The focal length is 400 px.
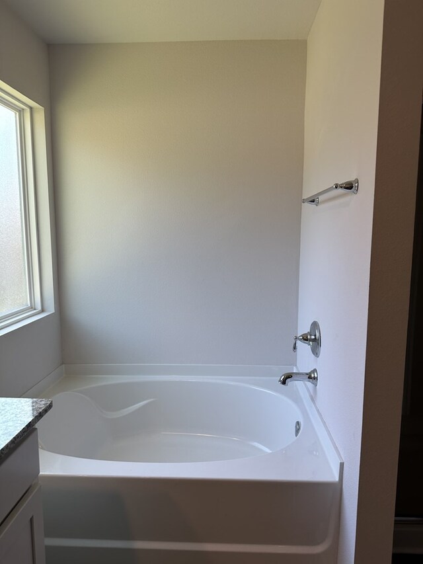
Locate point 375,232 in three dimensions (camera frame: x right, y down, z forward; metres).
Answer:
(0.46, -0.14, 1.12)

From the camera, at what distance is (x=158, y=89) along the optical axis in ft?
7.31

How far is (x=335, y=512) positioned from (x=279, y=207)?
154 centimetres

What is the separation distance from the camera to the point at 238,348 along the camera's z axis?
7.88 feet

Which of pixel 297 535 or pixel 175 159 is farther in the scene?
pixel 175 159

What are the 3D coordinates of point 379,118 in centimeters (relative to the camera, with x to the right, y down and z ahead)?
(46, -45, 108)

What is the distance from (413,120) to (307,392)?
142cm

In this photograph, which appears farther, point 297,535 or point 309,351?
point 309,351

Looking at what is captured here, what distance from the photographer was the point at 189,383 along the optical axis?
7.79 feet

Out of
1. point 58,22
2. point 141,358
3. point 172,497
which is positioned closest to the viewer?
point 172,497

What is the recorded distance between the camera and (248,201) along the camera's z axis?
2295 millimetres

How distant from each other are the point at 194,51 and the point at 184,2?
0.39 meters

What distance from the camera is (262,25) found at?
202 cm

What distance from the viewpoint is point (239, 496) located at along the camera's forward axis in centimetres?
140

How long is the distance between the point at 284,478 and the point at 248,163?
1.62m

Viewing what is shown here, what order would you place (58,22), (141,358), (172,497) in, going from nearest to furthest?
(172,497), (58,22), (141,358)

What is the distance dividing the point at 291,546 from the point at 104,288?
162 cm

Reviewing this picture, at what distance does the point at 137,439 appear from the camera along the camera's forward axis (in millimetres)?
2303

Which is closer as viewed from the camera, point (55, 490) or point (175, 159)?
point (55, 490)

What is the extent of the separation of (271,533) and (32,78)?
7.66 ft

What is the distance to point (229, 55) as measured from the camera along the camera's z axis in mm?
2191

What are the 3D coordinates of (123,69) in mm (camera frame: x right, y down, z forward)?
(-494, -1189, 2219)

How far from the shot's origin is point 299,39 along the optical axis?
216 cm
